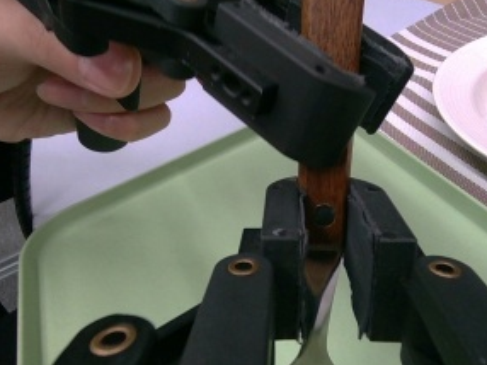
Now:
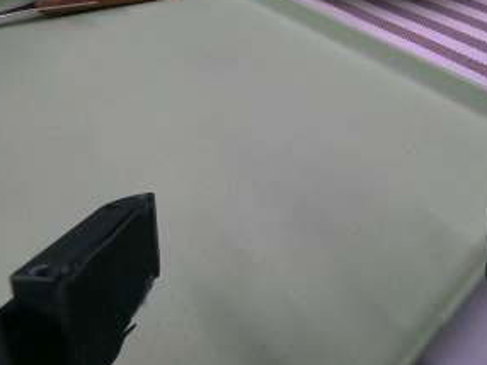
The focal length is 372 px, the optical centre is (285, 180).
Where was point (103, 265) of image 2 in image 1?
on the gripper
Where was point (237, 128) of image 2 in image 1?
out of view
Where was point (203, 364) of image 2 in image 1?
out of view
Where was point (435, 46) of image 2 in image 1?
out of view
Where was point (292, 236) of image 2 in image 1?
out of view
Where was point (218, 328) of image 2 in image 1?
out of view
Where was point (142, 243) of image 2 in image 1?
on the gripper
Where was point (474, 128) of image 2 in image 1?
out of view
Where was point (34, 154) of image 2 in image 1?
out of view
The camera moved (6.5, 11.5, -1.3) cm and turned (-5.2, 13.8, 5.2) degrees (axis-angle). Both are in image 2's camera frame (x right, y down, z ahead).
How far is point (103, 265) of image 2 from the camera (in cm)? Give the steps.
In image 1: it moves with the camera, so can't triangulate
Depth by eye ≈ 6.5 cm
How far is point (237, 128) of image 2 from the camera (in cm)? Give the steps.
In image 1: out of view, so can't triangulate
Depth by eye ≈ 18.9 cm
